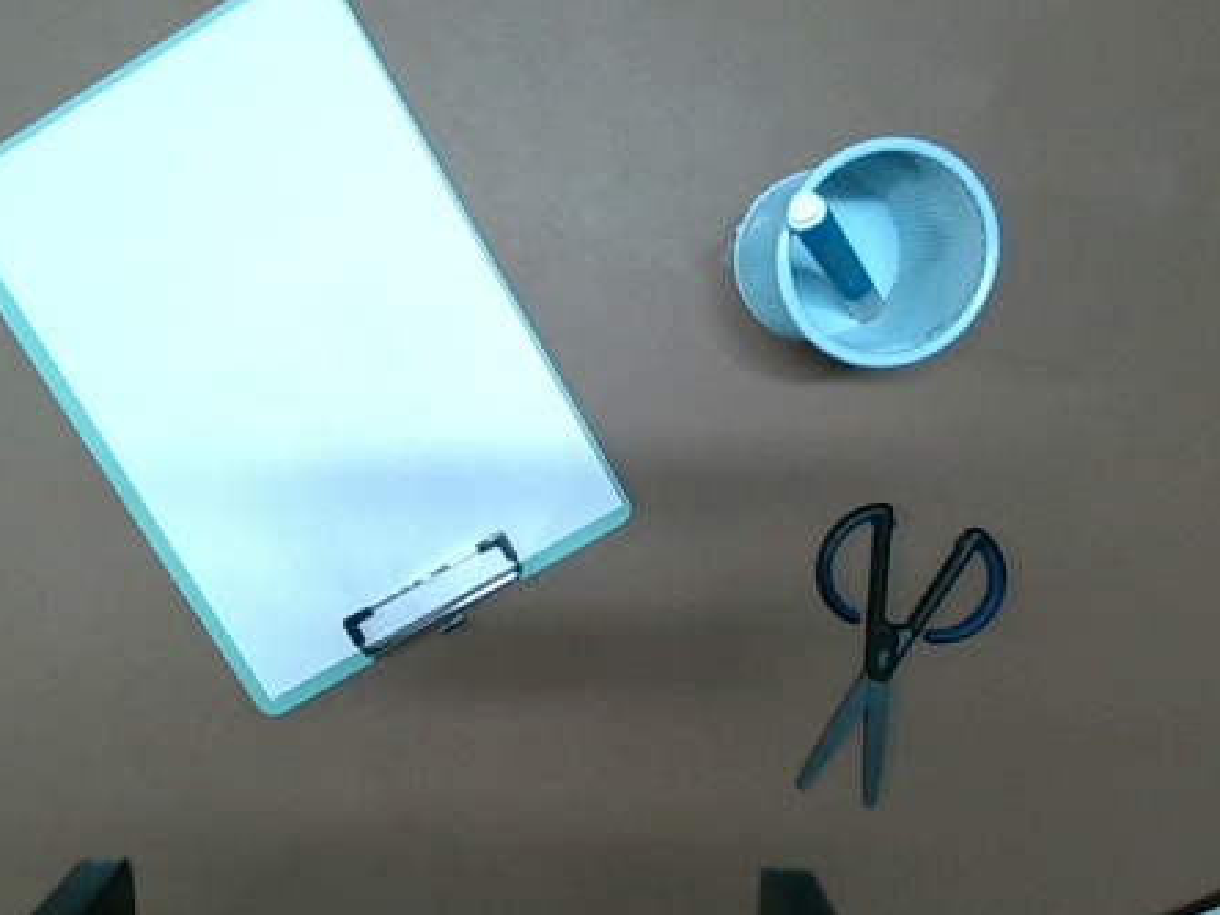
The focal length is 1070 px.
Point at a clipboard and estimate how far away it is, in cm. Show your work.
Location: (229, 254)
Edges: (118, 70), (461, 617)
Apparent size = sqrt((461 - 118)**2 + (617 - 70)**2) = 646 px
True size ~ 31.0 cm
Distance from the camera = focal length * true size / apparent size = 1070 * 31.0 / 646 = 51.3 cm
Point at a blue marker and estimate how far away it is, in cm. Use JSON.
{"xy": [814, 226], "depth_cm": 40.7}
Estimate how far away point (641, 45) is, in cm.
49.9
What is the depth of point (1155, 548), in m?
0.545
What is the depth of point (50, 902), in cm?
13.4
